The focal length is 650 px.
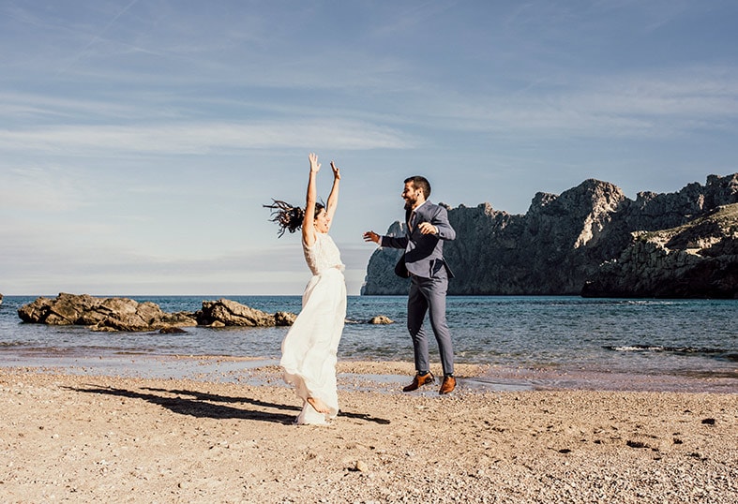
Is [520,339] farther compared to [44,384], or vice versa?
[520,339]

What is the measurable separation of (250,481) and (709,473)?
12.7ft

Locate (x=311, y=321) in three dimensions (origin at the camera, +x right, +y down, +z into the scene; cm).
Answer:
(-68, 83, 771)

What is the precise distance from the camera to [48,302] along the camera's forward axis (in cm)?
4928

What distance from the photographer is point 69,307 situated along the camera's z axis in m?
46.2

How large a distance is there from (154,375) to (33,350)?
11.8 metres

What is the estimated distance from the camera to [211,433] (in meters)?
7.35

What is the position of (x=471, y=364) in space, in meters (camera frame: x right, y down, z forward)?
(2.87, 3.18, 18.23)

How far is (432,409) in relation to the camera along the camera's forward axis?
9.57 meters

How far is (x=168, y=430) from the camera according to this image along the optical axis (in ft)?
24.6

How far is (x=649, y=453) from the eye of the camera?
6383 mm

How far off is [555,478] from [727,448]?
2.40 m

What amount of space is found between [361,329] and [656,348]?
20488 mm

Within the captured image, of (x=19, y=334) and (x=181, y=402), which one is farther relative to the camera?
(x=19, y=334)

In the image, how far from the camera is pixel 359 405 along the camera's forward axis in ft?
32.7

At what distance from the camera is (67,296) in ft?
159

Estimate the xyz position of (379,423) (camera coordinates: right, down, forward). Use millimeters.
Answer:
(130, 2172, 8188)

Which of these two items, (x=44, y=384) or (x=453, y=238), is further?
(x=44, y=384)

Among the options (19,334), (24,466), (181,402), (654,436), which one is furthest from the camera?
(19,334)

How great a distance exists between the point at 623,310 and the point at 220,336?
4286cm

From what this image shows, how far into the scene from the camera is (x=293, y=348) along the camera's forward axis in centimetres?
767

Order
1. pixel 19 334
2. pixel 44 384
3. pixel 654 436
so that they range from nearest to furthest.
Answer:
pixel 654 436 → pixel 44 384 → pixel 19 334

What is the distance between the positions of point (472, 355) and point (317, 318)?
47.7 feet
